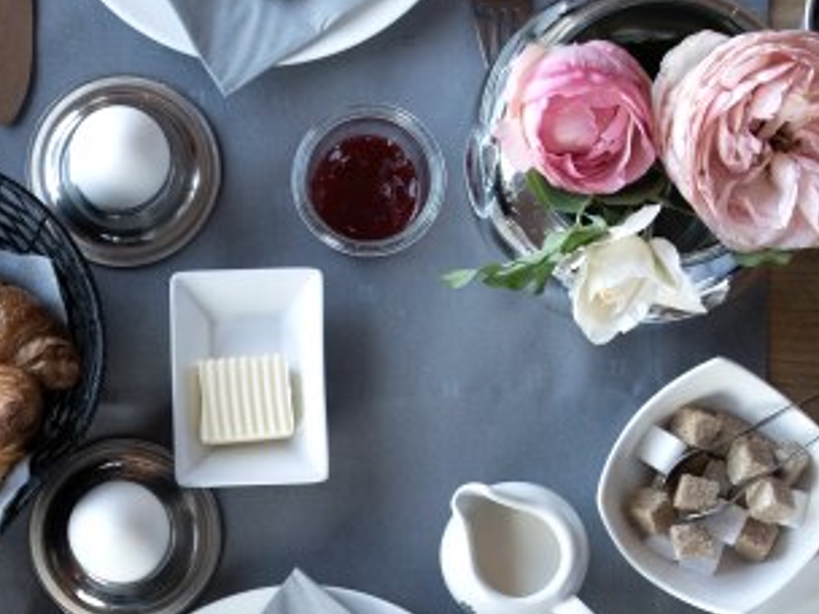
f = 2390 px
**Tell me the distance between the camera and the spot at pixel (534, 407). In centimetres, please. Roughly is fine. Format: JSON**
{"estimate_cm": 113}

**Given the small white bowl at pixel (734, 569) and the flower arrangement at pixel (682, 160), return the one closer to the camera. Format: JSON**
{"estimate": "flower arrangement"}

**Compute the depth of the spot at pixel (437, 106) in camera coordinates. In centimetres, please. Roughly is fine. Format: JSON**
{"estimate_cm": 113}

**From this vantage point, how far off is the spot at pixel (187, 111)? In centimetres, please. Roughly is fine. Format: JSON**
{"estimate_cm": 112}

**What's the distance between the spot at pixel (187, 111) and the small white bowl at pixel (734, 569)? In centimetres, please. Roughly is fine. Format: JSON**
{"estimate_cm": 33}

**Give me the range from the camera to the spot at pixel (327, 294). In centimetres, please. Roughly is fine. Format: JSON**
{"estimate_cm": 113}

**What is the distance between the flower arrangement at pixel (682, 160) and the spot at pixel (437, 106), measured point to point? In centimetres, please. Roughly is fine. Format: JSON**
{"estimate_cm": 27}

